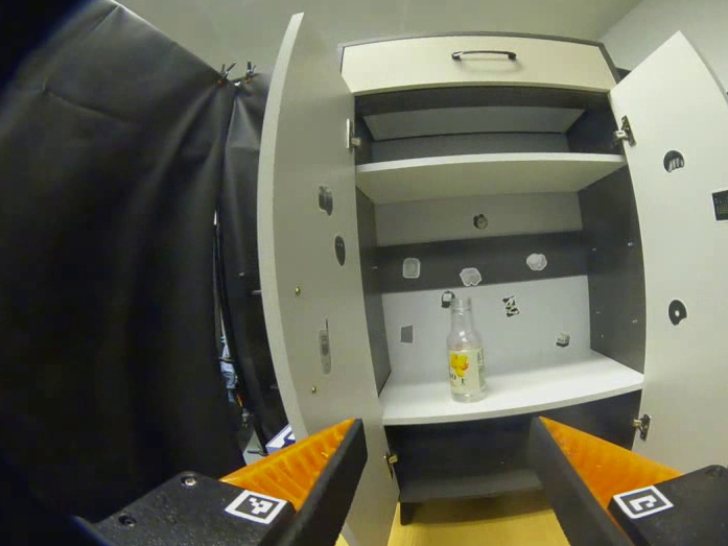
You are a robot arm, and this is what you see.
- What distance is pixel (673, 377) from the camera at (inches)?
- 11.9in
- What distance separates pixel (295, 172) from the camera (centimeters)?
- 28.1cm
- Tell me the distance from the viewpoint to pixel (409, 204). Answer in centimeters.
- 75.1cm
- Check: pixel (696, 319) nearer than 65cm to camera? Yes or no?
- yes
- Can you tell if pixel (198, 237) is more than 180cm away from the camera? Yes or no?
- no
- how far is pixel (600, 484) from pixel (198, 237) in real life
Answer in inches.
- 35.8in
